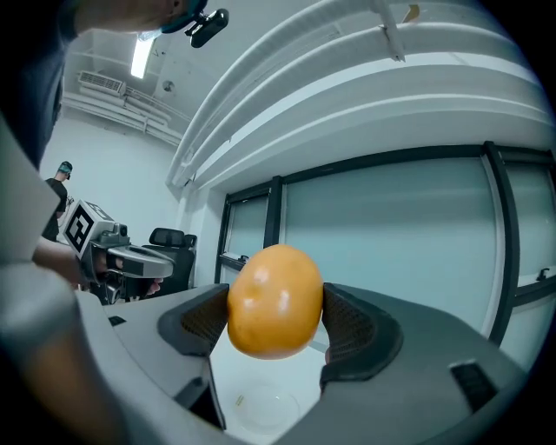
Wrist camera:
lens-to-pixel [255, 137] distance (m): 1.015
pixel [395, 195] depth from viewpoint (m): 0.638
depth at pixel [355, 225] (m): 0.784
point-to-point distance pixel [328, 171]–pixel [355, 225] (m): 0.451
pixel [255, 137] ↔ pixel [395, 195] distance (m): 1.136
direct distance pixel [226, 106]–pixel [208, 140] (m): 1.316
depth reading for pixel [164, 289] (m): 0.897
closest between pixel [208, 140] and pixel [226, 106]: pixel [208, 140]
